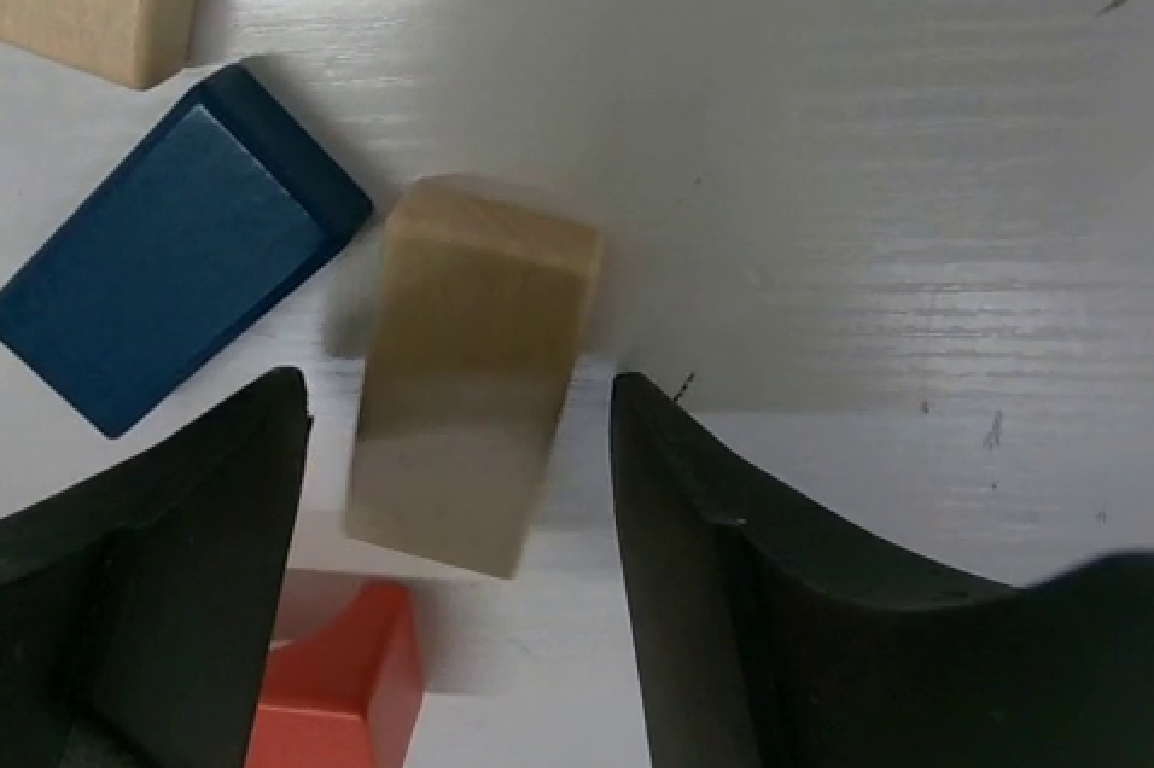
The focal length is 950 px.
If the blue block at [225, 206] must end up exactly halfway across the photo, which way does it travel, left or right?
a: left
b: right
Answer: b
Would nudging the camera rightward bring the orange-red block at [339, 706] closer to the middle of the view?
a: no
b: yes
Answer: a
